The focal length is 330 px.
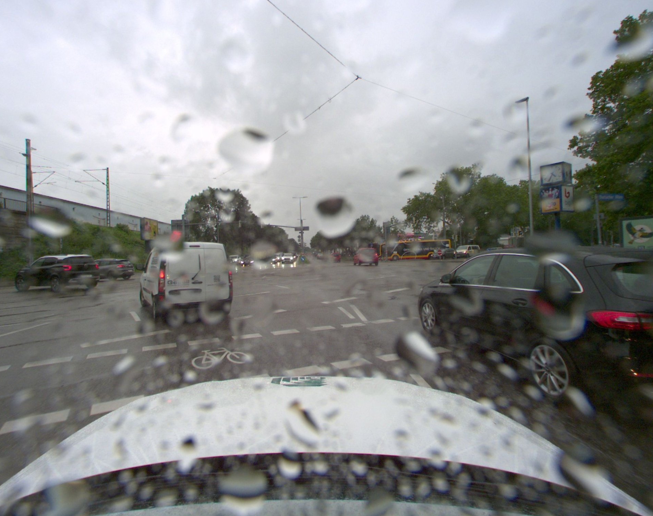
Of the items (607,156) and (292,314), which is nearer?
(292,314)

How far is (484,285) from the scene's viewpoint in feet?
15.7

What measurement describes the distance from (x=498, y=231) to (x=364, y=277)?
67.6 meters

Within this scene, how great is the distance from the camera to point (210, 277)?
7.02 m

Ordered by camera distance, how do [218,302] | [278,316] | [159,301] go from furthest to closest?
[278,316] > [218,302] > [159,301]

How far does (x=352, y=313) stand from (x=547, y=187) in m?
15.0

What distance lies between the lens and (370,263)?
2722 cm

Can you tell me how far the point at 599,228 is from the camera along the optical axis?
10.9 meters

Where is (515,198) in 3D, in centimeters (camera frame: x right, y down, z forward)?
(3606, -1141, 6820)

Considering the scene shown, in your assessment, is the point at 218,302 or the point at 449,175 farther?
the point at 449,175

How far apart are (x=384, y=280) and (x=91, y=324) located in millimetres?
11575

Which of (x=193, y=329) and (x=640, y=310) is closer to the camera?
(x=640, y=310)

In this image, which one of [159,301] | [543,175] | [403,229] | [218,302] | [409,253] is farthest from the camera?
[403,229]

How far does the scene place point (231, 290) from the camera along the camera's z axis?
7.29 m

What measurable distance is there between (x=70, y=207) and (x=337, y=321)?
88.4 metres

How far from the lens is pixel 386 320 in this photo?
24.1ft

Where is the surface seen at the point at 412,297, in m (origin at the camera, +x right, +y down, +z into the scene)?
(2.56, 1.20, 10.53)

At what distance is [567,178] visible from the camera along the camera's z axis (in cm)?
1752

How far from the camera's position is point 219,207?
5313 cm

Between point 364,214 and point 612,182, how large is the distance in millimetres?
55310

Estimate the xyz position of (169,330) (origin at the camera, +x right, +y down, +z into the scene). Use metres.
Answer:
(-3.19, 1.44, 6.48)

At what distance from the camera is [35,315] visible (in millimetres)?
8315

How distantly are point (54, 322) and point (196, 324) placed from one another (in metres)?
3.72
